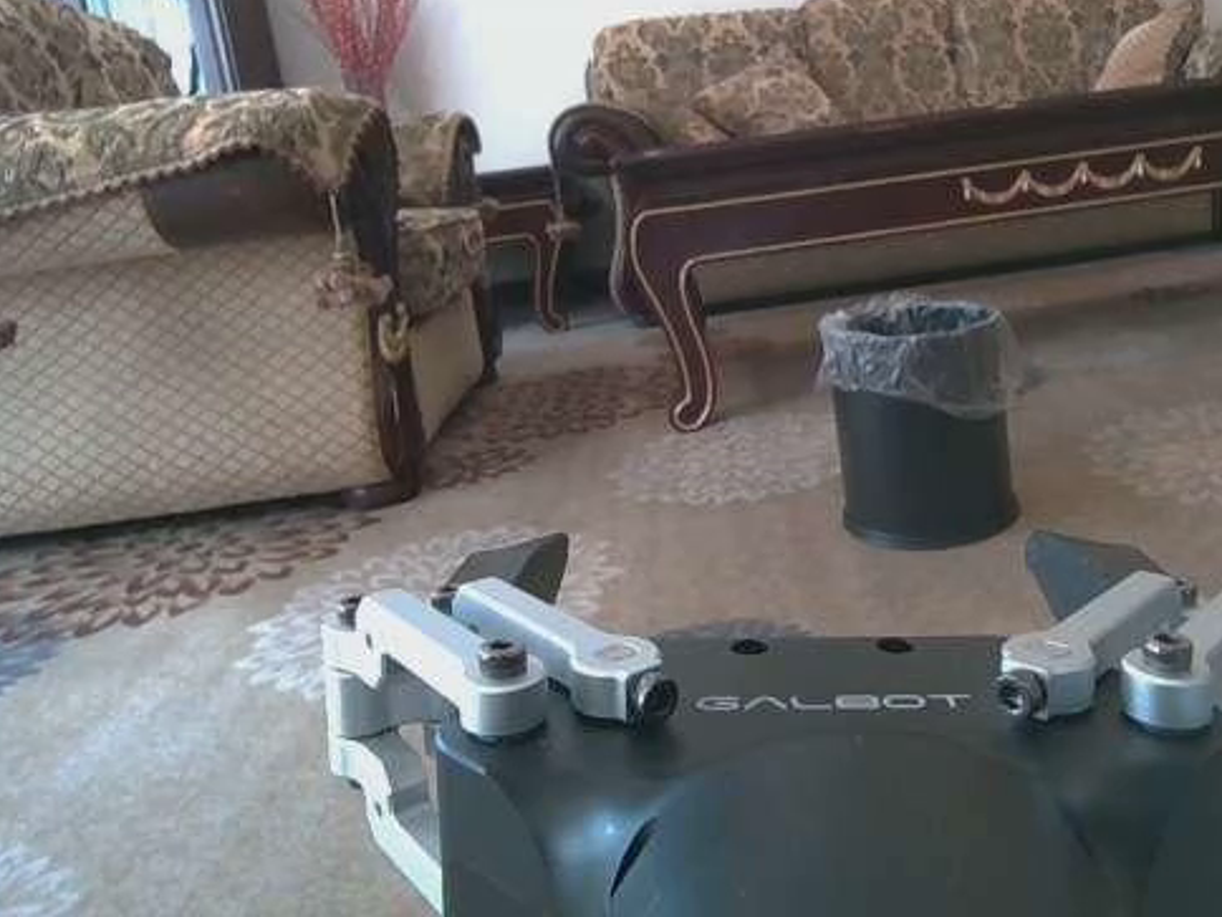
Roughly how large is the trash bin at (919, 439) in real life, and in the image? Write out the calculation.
Physical size ≈ 33.1 cm
Edges: (919, 299), (919, 549)
Apparent size = 549 − 299 = 250 px
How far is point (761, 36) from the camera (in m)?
3.44
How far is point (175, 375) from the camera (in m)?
1.51
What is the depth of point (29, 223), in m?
1.34
